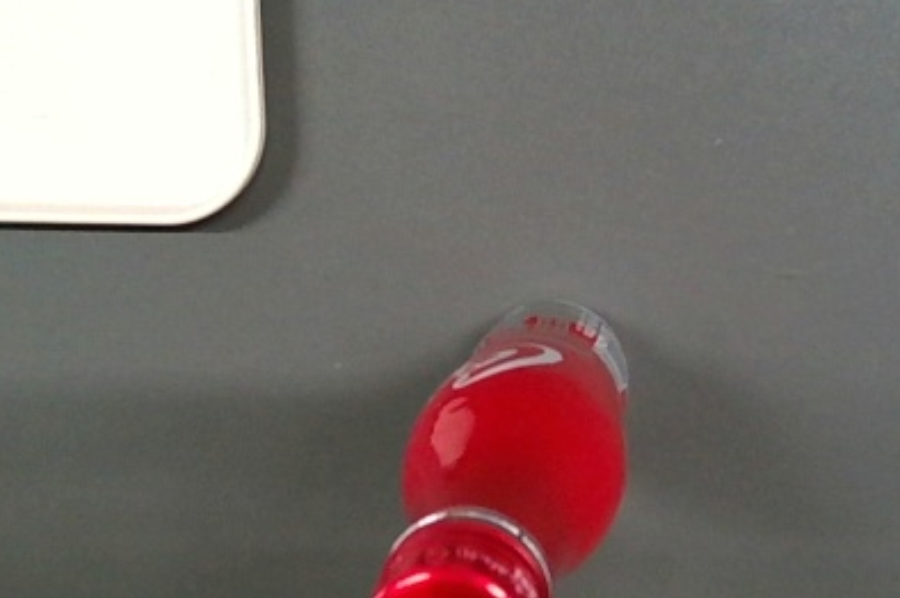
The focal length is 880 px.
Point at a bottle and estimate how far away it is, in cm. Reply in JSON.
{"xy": [512, 478], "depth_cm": 16.9}
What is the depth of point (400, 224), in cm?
29.9
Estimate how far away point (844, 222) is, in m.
0.294
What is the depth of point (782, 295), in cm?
30.0
